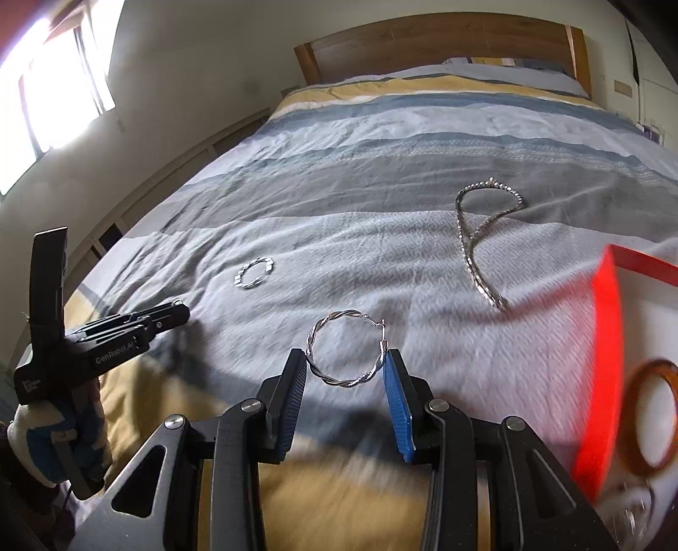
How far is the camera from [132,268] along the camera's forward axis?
0.358m

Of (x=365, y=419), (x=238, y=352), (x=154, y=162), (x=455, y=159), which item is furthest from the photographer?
(x=154, y=162)

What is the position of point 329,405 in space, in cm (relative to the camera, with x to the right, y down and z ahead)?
(-0.8, 6.3, 13.1)

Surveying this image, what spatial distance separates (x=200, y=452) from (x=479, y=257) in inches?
7.82

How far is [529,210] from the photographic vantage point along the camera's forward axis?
7.53 inches

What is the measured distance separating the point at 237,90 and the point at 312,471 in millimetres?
2131

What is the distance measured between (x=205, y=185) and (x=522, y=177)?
0.685 m

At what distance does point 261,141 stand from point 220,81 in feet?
3.730

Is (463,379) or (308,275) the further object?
(308,275)

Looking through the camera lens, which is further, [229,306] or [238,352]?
[229,306]

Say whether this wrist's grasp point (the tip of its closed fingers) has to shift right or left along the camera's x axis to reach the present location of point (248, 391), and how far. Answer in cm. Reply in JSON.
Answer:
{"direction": "left", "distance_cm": 6.3}

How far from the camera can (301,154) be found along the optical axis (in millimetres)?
481

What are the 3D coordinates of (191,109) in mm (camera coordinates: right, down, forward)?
(-950, -1109, 1121)

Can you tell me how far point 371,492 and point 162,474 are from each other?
0.299ft

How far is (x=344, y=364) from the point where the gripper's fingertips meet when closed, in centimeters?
1.9

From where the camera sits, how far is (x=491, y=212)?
0.661 feet

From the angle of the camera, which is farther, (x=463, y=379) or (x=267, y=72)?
(x=267, y=72)

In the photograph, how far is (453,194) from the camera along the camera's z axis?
0.234 metres

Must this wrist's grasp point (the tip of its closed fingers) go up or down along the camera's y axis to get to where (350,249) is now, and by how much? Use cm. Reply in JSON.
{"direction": "up", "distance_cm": 6.9}

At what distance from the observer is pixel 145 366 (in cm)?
19.1

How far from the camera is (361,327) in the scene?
16.1 cm

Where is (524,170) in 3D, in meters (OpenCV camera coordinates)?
(0.218, -0.144, 0.238)

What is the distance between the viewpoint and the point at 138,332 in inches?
5.21

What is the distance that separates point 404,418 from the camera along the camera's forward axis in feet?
0.246

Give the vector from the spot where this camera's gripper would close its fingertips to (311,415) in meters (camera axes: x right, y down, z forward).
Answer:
(-0.019, 0.032, 0.000)

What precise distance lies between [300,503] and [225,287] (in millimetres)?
198

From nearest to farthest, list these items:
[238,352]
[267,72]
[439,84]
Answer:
[238,352] → [439,84] → [267,72]
